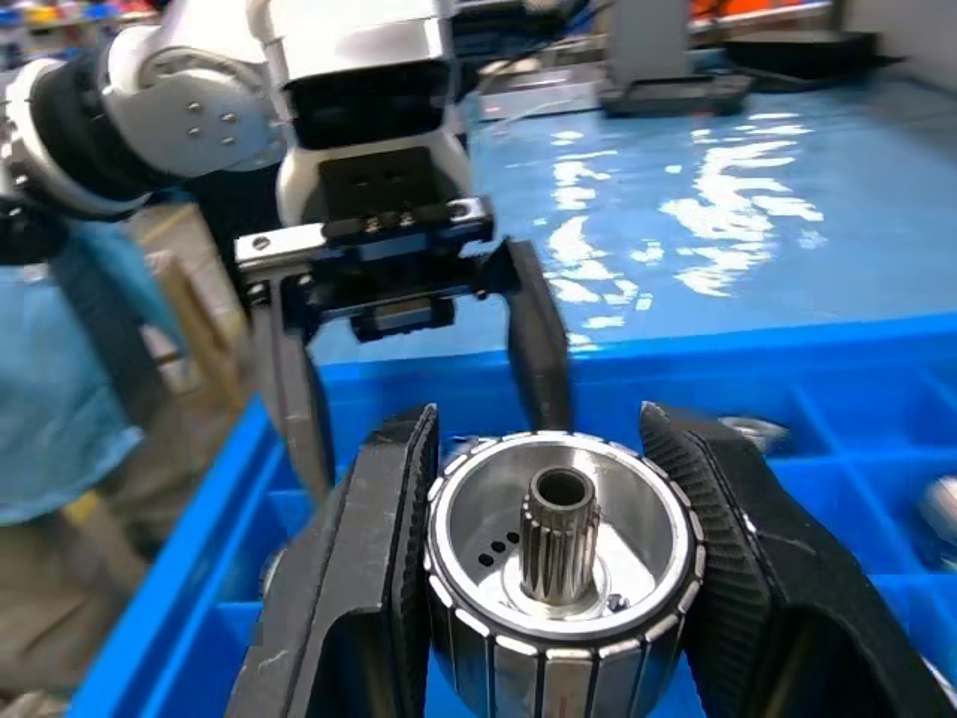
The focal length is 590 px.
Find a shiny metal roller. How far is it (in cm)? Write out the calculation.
Pixel: (559, 546)
Opposite edges: (426, 575), (702, 575)
Size in pixels = 702 - 426 = 276 px
Physical size ~ 3.2 cm
Distance from the camera = focal length * physical size / size in pixels = 590 * 3.2 / 276 = 6.8 cm
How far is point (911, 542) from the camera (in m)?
0.20
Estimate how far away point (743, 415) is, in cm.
25.0
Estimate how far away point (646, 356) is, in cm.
24.4
